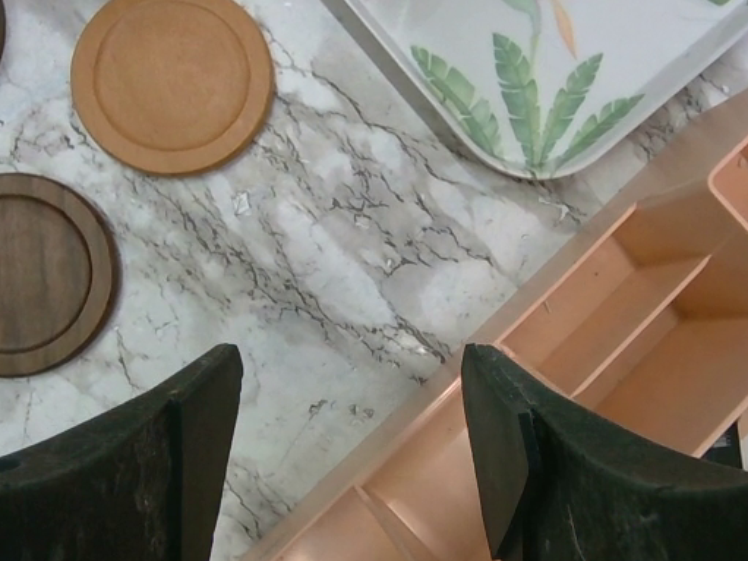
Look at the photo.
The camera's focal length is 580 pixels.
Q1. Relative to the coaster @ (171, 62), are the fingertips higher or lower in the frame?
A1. Lower.

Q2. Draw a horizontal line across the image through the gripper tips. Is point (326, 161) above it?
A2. Yes.

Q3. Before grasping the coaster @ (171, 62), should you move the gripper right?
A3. No.

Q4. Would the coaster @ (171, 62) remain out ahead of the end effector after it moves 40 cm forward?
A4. No.

